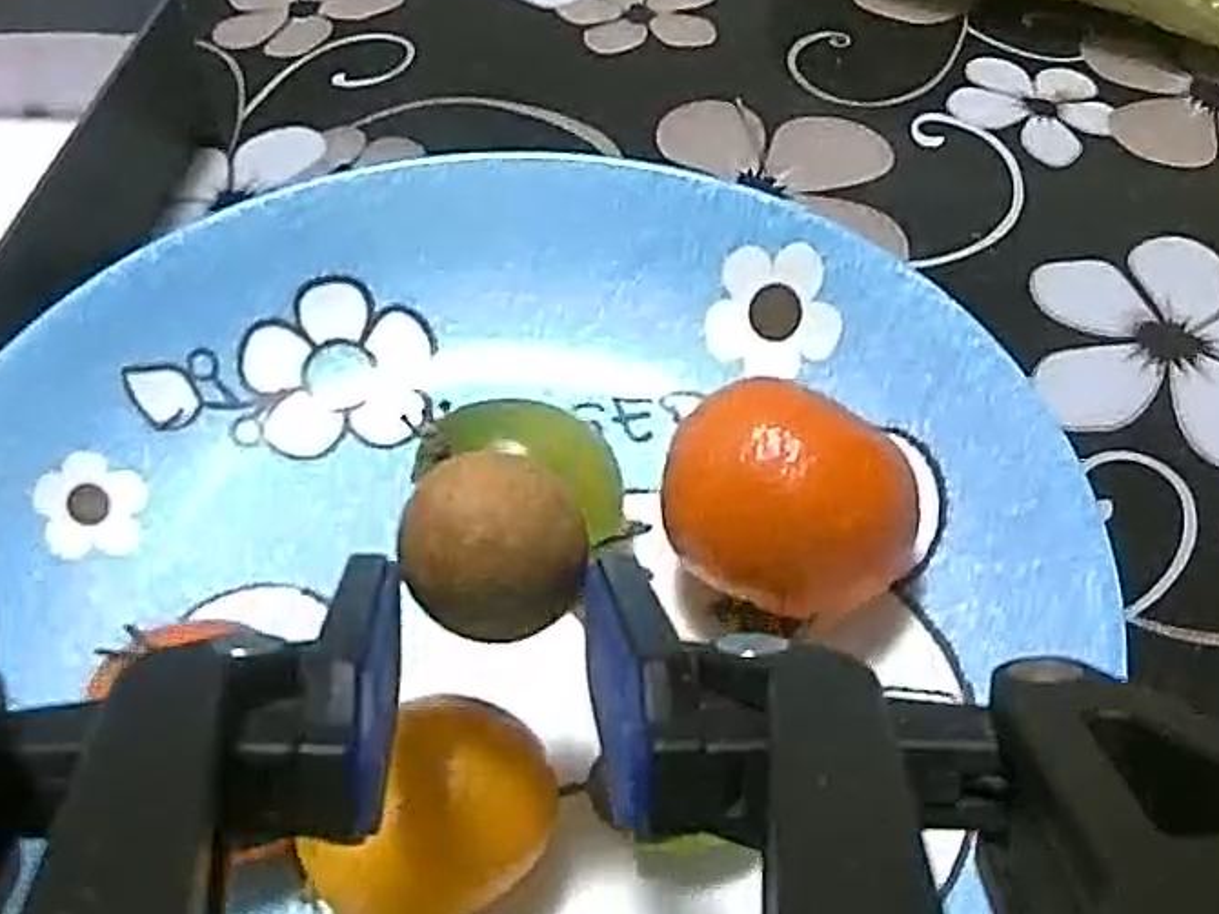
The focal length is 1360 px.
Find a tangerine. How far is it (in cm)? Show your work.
Location: (790, 494)
Endpoints: (674, 437), (905, 574)
Apparent span = √((905 - 674)² + (574 - 437)²) = 269 px
Physical span ≈ 4.3 cm
Distance from the camera = focal length × physical span / apparent span = 1360 × 4.3 / 269 = 21.7 cm
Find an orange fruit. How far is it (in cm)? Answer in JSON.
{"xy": [459, 818], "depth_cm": 17.2}
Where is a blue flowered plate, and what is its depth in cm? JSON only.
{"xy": [863, 304], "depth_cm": 24.2}
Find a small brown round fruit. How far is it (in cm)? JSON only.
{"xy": [493, 548], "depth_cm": 14.3}
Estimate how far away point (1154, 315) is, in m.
0.269
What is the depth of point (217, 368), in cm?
26.6
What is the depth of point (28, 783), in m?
0.083
